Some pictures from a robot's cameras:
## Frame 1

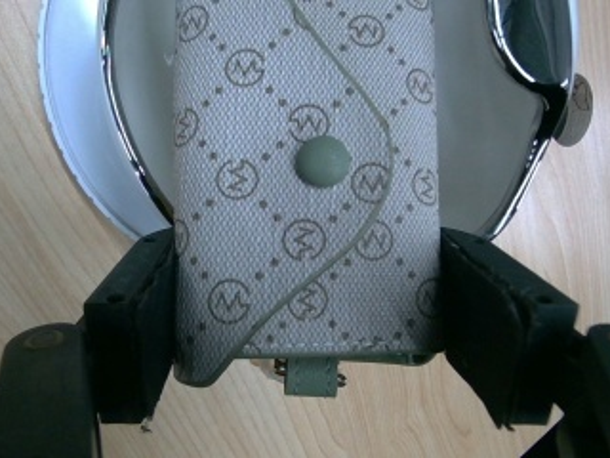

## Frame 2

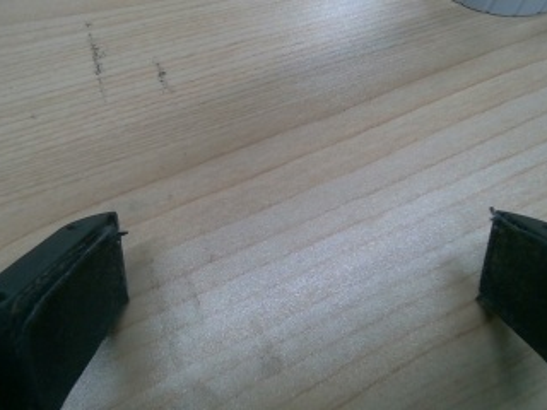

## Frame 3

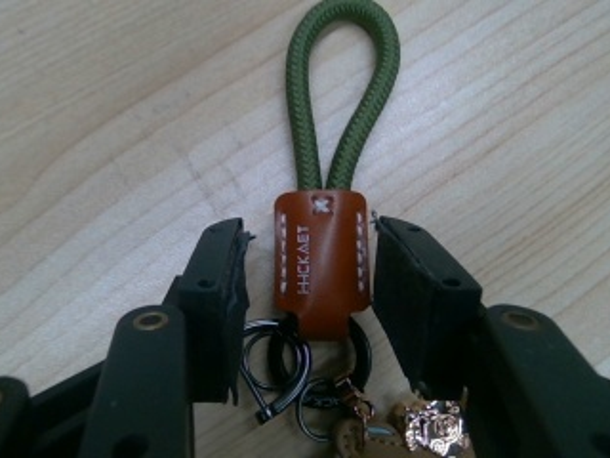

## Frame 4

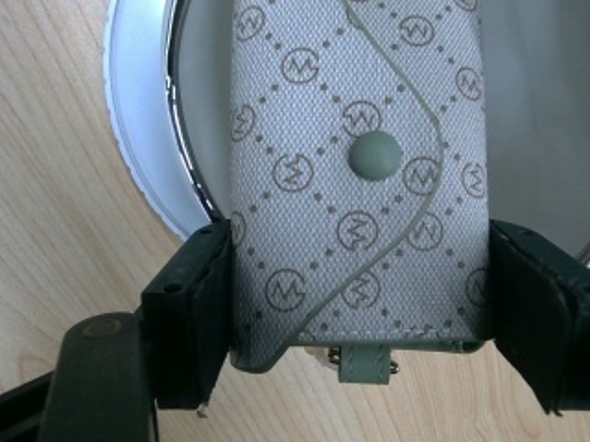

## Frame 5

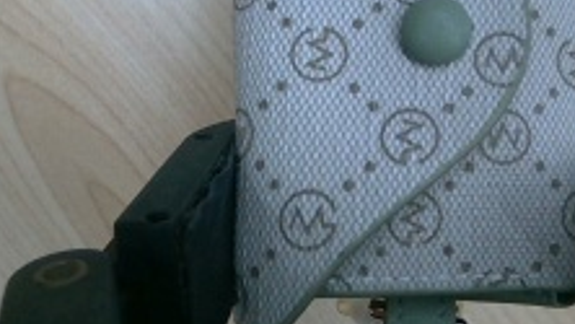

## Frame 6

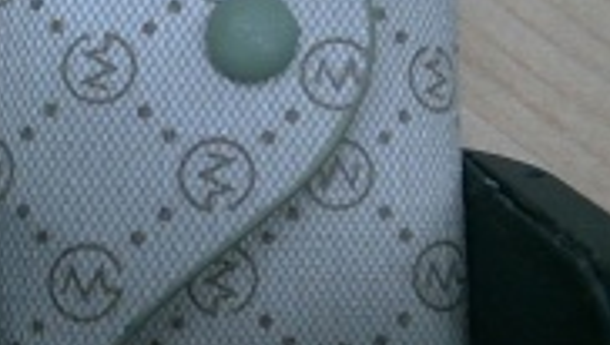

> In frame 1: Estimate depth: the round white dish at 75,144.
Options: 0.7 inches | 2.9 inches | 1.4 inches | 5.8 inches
5.8 inches
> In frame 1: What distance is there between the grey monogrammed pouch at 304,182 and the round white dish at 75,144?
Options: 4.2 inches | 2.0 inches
4.2 inches
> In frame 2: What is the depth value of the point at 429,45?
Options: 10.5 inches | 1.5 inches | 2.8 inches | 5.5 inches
5.5 inches
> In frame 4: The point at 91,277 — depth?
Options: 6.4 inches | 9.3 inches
6.4 inches
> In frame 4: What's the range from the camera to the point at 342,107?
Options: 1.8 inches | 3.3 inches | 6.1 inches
3.3 inches
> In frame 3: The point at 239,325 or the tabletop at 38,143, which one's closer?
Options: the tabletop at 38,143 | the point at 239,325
the point at 239,325
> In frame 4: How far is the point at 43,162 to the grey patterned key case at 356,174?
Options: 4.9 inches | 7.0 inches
4.9 inches
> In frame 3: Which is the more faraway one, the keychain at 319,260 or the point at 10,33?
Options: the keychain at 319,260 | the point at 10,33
the point at 10,33
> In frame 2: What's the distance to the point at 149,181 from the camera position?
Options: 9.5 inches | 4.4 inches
4.4 inches
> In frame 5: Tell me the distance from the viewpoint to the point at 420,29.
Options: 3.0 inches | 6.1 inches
3.0 inches
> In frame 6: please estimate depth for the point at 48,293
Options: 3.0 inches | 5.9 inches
3.0 inches
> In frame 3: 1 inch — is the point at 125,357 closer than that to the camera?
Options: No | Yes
No
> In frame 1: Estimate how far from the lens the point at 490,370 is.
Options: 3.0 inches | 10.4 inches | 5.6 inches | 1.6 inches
3.0 inches
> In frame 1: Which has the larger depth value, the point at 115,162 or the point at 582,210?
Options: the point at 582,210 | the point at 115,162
the point at 582,210
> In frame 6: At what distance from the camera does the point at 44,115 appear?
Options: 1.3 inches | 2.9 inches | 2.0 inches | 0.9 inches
2.9 inches
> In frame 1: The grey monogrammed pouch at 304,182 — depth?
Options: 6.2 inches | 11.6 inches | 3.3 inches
3.3 inches
